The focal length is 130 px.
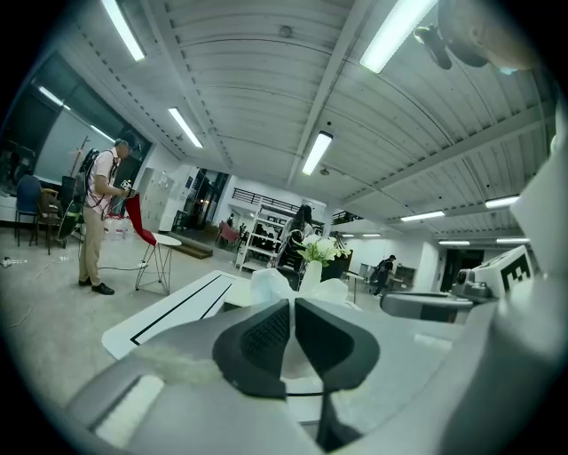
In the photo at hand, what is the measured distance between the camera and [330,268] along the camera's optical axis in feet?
7.920

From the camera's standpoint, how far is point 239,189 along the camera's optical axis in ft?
14.515

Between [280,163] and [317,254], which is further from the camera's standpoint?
[280,163]

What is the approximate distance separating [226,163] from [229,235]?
2.270m

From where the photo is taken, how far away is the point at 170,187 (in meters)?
3.034

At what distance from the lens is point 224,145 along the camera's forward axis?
2668 millimetres

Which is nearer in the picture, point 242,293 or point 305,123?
point 242,293

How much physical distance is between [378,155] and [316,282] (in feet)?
7.882

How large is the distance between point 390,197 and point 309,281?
321.1cm

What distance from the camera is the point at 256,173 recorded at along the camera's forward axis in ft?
12.034

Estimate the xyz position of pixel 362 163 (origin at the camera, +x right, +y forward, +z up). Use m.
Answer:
(1.416, 2.149, 1.265)

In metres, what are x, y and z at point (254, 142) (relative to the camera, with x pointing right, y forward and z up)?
(-0.653, 2.377, 1.802)

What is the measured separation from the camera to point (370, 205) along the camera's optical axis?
11.685ft

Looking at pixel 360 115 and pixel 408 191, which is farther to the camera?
pixel 408 191

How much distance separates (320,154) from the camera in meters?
1.834

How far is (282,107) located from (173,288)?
2914 millimetres

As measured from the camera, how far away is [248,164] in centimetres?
340.3

